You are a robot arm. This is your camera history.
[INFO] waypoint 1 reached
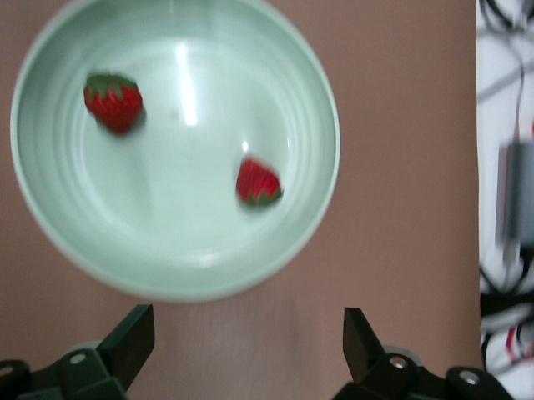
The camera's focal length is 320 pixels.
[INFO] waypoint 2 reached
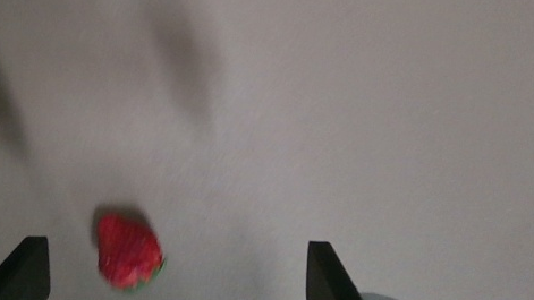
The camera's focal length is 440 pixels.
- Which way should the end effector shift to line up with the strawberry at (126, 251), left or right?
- left
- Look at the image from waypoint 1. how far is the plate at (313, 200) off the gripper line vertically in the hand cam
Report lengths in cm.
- up by 5.8 centimetres
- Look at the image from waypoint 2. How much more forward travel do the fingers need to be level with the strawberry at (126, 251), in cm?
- 4.5 centimetres
